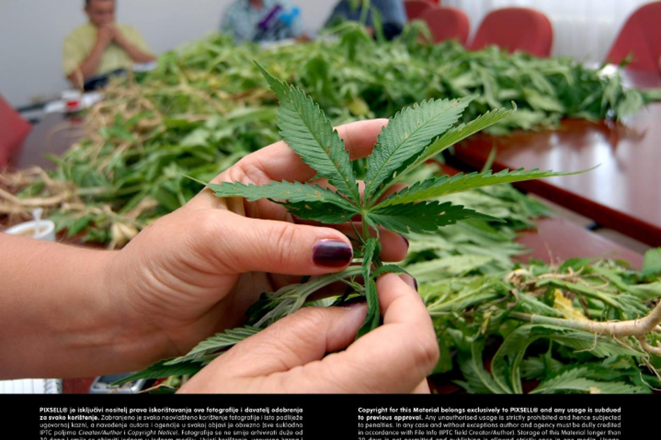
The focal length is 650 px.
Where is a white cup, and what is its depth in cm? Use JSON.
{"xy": [33, 226], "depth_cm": 93.4}
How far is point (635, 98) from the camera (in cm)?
120.3
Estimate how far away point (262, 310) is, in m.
0.57
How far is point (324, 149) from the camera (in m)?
0.52
